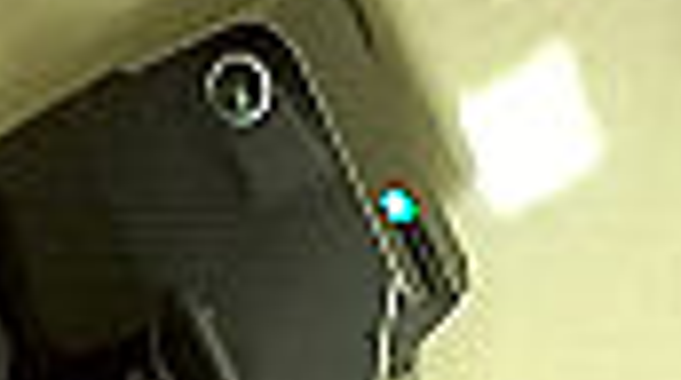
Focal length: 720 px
Q1. In this picture, how far from the camera is the spot at x=304, y=138 in centimeters?
A1. 57.2 cm

Q2. how far past the spot at x=209, y=209 is the spot at x=67, y=281, depth-wise
Measure in centimeters.
A2. 11.0 cm

Q3. Measure the straight-line distance from the spot at x=494, y=328 to the spot at x=281, y=178. Measure in centimeters.
A3. 43.6 cm

Q4. Camera-to-spot at x=494, y=328 range in centimeters?
A4. 89.6 cm

Q5. Estimate the true distance between the spot at x=265, y=130 and the spot at x=209, y=209. Measure in centimeters.
A5. 8.7 cm

